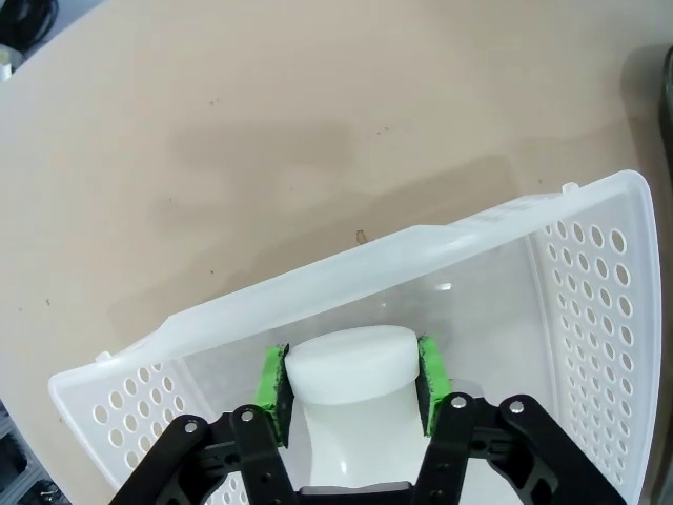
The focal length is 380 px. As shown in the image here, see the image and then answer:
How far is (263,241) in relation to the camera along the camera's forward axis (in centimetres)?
16.5

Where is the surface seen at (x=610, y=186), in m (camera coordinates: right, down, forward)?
(0.073, -0.019, 0.082)

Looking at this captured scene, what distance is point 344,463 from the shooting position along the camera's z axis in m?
0.13

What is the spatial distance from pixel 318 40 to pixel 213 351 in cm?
15.1

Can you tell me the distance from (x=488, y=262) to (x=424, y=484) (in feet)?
0.37

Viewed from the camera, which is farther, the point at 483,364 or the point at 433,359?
the point at 483,364

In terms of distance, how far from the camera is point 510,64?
14.4cm

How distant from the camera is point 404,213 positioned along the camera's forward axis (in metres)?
0.16

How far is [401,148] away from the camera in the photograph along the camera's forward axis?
0.15 m

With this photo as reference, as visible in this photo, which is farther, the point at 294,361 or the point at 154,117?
the point at 154,117

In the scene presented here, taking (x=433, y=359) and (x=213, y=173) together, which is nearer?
(x=433, y=359)

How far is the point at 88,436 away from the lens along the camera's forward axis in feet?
0.36

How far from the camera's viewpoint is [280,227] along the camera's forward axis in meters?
0.16

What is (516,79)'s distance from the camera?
146 mm

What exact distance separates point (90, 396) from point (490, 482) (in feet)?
0.70

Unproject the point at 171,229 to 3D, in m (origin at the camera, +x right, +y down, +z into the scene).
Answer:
(-0.076, -0.013, 0.166)

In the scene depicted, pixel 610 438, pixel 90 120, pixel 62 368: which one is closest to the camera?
pixel 610 438

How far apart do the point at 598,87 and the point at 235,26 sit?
17.5cm

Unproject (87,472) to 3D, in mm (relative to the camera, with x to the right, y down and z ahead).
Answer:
(-185, 160, 207)

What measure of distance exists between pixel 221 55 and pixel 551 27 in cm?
15.6

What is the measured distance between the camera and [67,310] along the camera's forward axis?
17.8cm

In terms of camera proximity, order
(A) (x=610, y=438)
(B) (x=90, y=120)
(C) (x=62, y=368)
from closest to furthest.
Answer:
(A) (x=610, y=438) < (B) (x=90, y=120) < (C) (x=62, y=368)

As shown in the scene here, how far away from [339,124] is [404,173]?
3.4 cm
